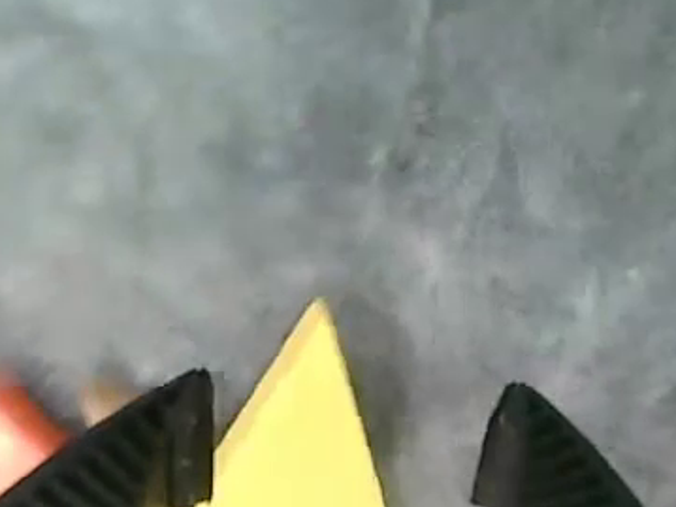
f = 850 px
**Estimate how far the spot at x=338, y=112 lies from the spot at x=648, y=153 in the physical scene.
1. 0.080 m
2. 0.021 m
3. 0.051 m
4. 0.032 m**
3.

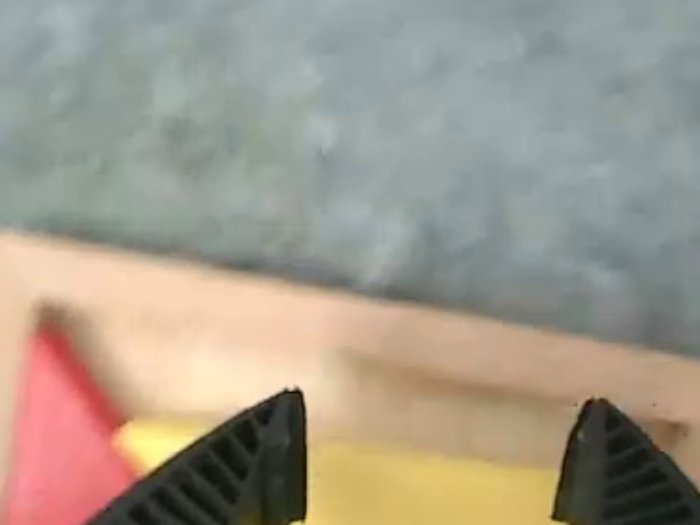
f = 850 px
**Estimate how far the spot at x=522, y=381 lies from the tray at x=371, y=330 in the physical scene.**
0.025 m.

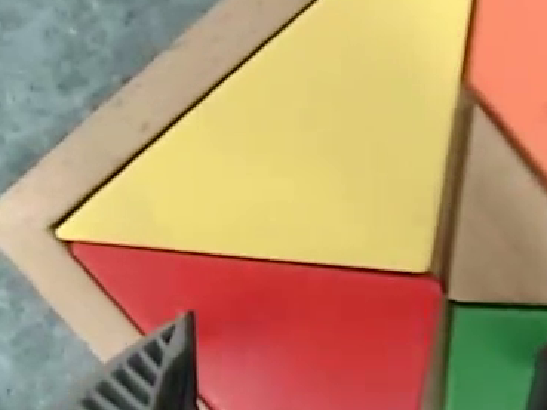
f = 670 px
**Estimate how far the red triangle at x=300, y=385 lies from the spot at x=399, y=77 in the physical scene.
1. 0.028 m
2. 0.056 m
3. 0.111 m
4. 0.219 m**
2.

